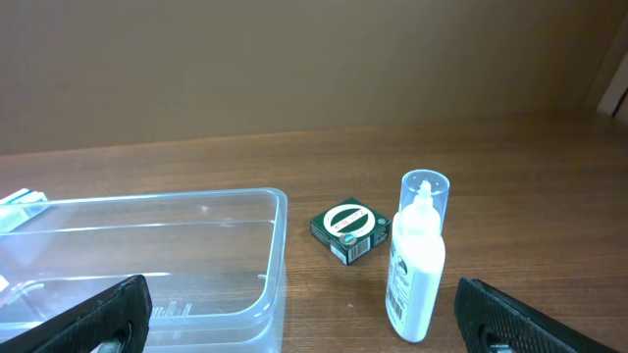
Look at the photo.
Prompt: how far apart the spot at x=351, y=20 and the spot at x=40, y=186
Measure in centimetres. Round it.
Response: 58

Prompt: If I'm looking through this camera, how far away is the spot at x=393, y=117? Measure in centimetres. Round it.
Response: 61

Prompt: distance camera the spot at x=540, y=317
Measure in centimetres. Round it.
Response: 7

